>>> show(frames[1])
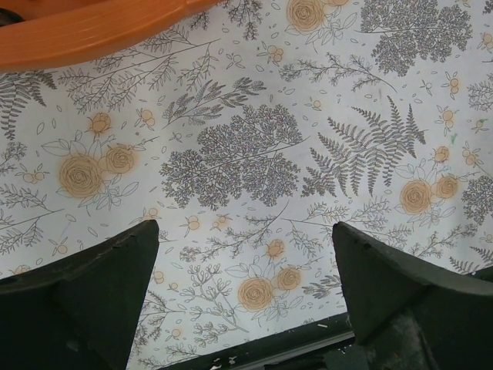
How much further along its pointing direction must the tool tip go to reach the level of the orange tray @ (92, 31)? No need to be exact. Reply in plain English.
Approx. 108 millimeters.
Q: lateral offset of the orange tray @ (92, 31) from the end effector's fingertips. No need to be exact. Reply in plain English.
Approximately 94 millimeters to the left.
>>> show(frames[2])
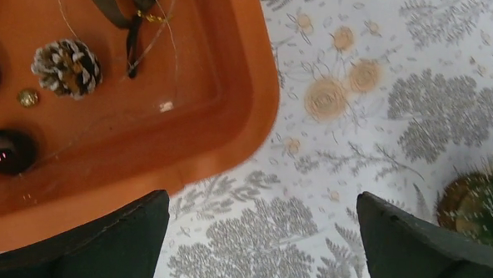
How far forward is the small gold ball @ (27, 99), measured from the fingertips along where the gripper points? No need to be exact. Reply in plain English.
Something like 120 millimeters.
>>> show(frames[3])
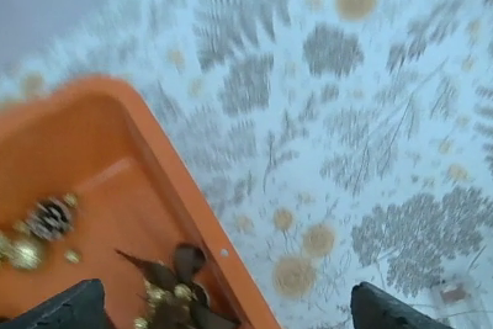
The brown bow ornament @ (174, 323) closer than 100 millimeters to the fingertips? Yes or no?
No.
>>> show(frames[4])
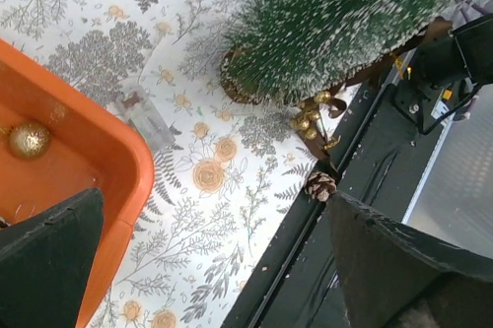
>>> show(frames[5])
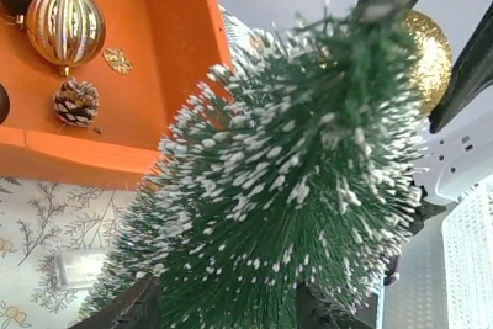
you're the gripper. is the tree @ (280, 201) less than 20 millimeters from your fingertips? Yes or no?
No.
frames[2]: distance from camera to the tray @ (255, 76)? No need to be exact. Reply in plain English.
It's roughly 185 millimeters from the lens.
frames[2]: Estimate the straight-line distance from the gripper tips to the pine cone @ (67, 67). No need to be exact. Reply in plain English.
Around 184 millimeters to the pine cone @ (67, 67).
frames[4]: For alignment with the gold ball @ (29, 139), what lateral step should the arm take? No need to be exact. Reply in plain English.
Approximately 181 millimeters to the left.
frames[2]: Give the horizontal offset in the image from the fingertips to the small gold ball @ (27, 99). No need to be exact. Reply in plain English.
About 192 millimeters to the left, I think.
